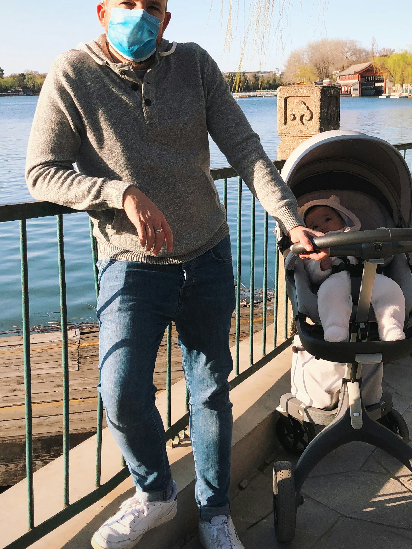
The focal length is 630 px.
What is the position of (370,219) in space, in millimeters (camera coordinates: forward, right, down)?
(3004, 796, -269)

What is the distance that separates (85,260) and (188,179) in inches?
572

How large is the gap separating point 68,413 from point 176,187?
34.5 inches

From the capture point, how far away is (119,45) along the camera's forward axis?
1880mm

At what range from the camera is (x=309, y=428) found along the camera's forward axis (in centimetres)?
291

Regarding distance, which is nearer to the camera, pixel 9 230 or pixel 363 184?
pixel 363 184

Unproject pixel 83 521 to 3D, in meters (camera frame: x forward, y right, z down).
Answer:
(2.26, -0.41, 0.83)

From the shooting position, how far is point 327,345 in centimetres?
233

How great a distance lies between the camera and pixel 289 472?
2.42 m

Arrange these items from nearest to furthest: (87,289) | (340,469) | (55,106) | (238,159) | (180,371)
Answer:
1. (55,106)
2. (238,159)
3. (340,469)
4. (180,371)
5. (87,289)

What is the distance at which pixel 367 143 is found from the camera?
110 inches

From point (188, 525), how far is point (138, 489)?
0.44 m

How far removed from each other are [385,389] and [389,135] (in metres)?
26.8

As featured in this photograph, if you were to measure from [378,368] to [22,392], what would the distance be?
2.88 meters

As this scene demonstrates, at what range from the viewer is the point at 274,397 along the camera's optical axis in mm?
3175

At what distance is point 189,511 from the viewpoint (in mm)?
2533

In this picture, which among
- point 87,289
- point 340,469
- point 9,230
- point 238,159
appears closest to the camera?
point 238,159

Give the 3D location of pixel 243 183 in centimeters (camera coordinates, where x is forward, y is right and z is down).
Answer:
(461, 28, -67)

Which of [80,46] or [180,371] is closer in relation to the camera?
[80,46]

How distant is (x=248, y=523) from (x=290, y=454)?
0.56 metres

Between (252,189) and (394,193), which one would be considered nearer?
(252,189)

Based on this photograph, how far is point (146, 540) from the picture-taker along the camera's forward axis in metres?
2.31

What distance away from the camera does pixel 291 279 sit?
8.48ft
